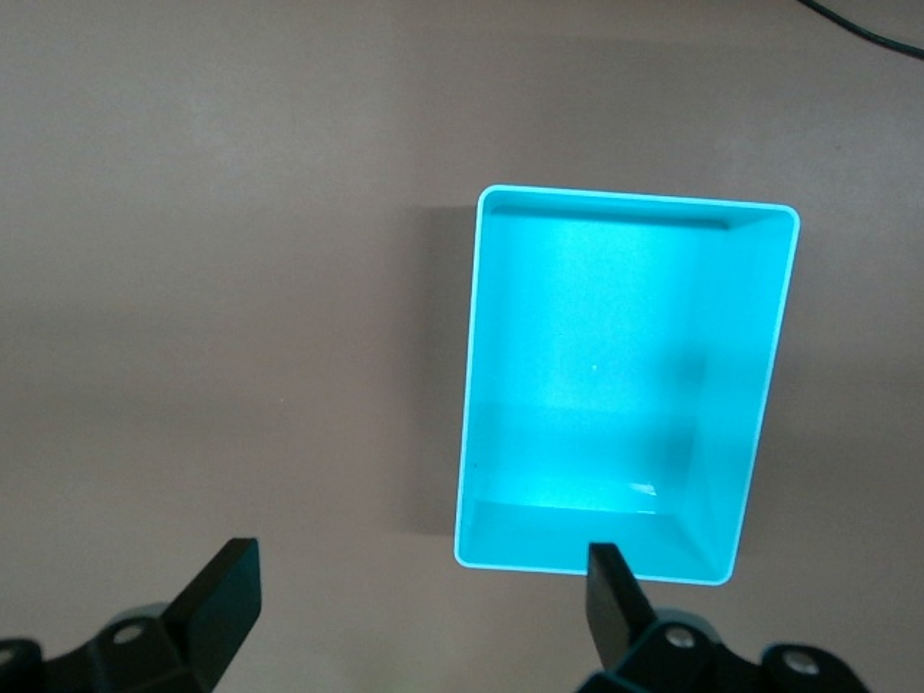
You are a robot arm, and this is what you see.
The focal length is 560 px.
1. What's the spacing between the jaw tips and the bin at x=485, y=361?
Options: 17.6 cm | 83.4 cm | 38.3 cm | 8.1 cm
38.3 cm
